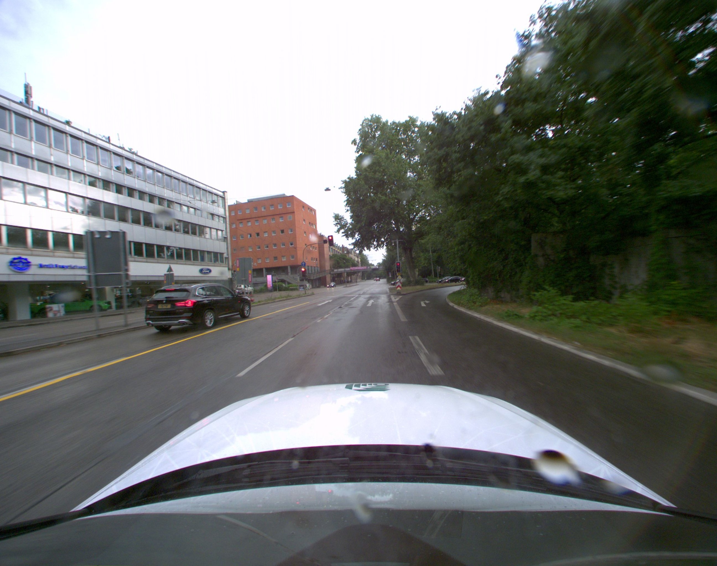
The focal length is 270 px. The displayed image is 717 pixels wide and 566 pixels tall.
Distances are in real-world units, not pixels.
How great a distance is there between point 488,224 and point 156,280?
3451 cm

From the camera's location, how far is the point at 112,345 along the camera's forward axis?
7.36 meters

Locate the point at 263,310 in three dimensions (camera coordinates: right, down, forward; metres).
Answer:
(-5.79, 1.65, 15.47)

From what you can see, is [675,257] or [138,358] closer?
[138,358]

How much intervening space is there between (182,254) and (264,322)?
3991 centimetres

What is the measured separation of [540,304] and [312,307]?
11.2 metres

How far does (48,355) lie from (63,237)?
2689cm

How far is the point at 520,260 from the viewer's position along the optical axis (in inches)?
577

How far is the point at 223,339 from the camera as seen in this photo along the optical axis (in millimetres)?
7475

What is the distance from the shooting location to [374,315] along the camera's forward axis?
1167 cm

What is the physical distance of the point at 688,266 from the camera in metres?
6.73

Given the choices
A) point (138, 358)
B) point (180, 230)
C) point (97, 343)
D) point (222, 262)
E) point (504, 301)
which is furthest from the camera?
point (222, 262)

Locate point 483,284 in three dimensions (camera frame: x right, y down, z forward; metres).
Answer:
(7.21, 0.17, 16.13)

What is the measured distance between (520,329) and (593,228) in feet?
17.0

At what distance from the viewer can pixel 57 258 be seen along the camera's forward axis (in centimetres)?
2230

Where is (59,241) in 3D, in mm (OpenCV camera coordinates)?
(-28296, -3709, 25009)

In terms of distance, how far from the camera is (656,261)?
23.1 ft

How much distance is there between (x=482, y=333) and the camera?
7416mm

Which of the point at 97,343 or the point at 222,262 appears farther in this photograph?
the point at 222,262

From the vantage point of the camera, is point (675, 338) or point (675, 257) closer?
point (675, 338)

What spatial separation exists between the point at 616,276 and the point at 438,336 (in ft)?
25.4

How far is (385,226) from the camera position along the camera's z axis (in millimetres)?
35126

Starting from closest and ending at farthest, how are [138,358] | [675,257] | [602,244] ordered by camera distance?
[138,358] → [675,257] → [602,244]
